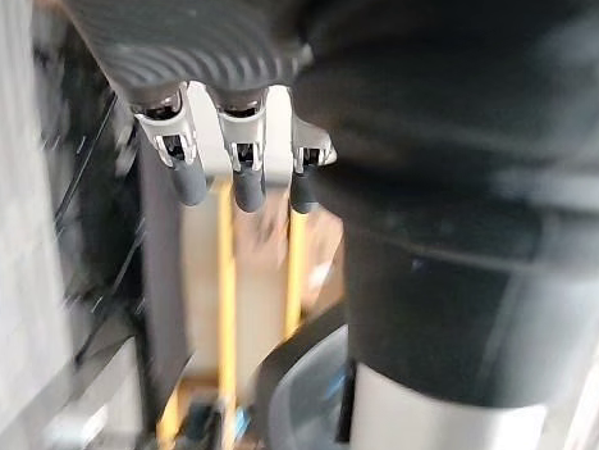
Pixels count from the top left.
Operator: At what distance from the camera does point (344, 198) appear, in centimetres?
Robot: 6.5 centimeters
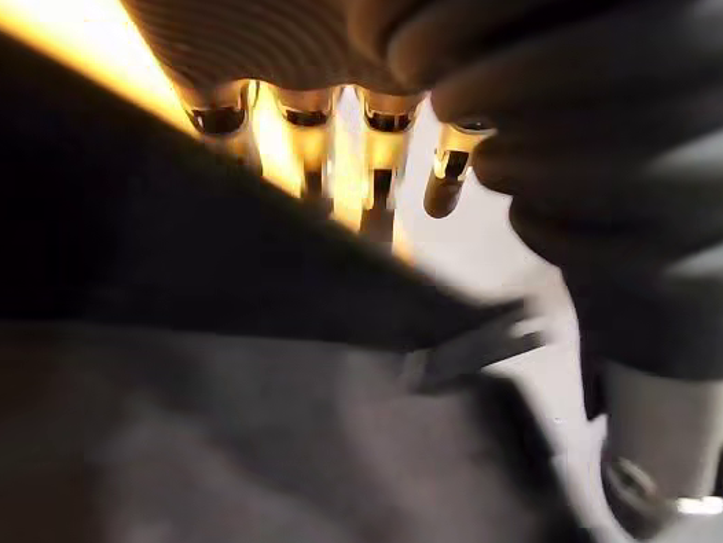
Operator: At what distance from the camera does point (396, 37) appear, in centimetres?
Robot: 6.1 centimeters
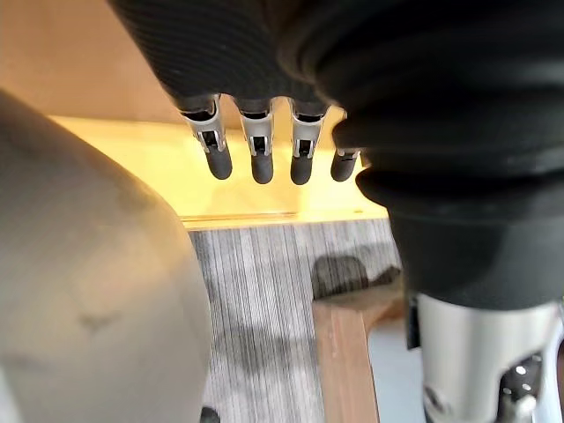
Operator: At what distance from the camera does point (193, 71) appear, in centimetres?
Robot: 7.6 centimeters
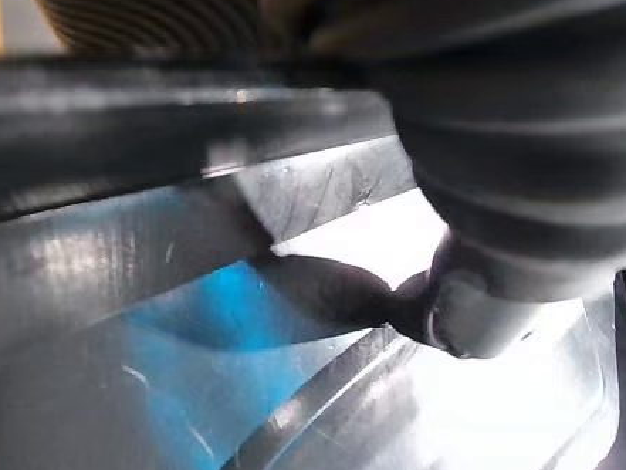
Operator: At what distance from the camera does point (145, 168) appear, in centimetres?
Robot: 6.2 centimeters
